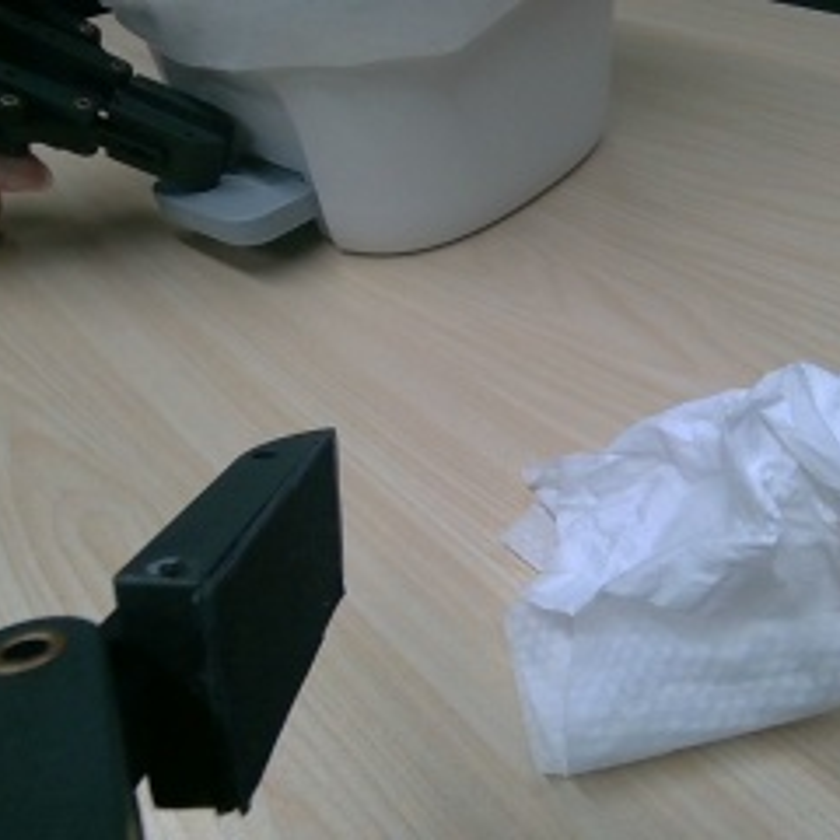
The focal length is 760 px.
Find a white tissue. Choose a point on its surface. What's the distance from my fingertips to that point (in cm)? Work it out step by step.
Where the fingertips would meet: pixel (587, 464), depth ≈ 11.2 cm
White tissue: pixel (694, 635), depth ≈ 16.0 cm
Forward = object depth - fingertip depth = 16.0 - 11.2 = 4.8 cm
Right of the fingertips ≈ 2.6 cm
Down from the fingertips ≈ 3.9 cm
Total distance = √(forward² + right² + down²) = √(4.8² + 2.6² + 3.9²) = 6.7 cm
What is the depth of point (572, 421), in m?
0.236
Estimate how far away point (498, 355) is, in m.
0.262
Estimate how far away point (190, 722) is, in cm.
6.6
